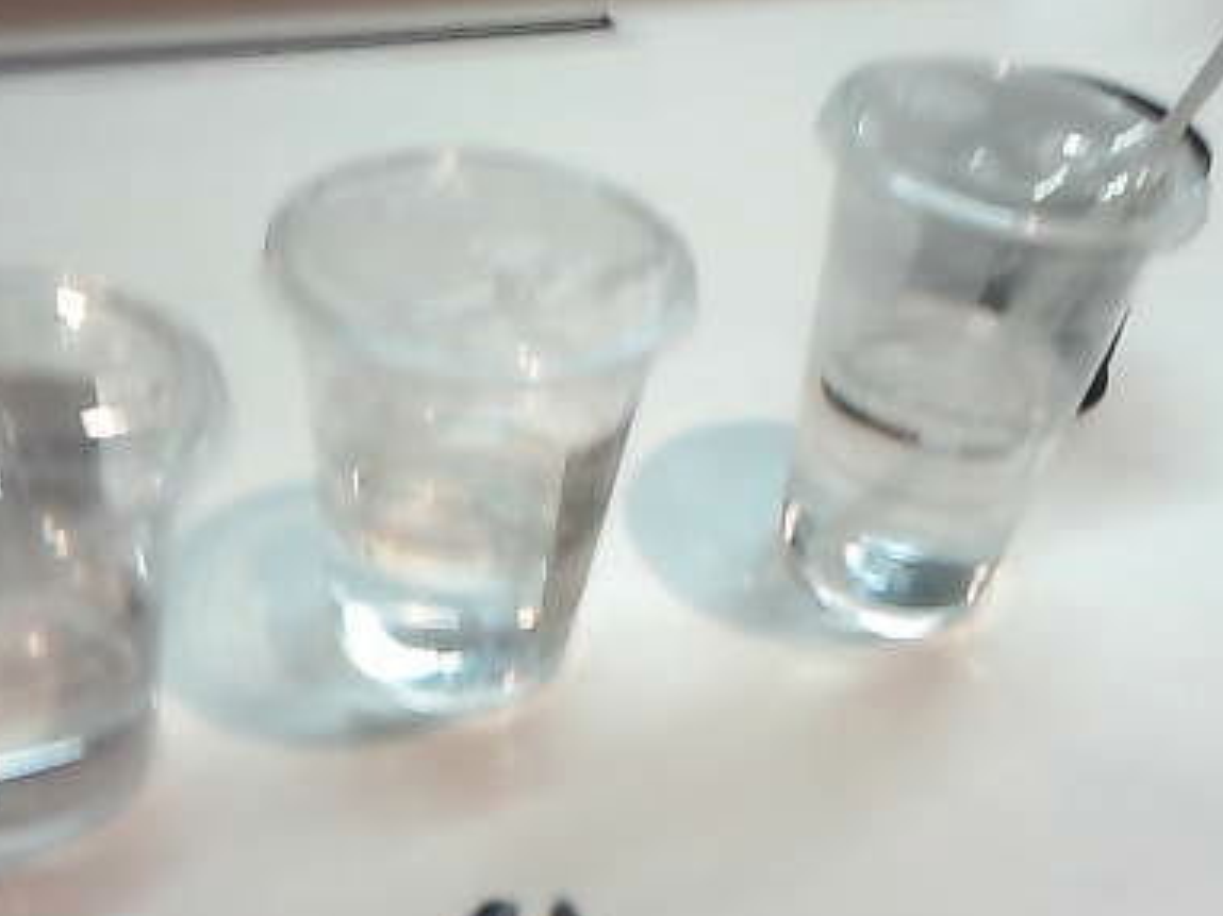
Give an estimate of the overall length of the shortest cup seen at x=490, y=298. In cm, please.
13.5
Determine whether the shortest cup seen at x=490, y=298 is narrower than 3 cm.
no
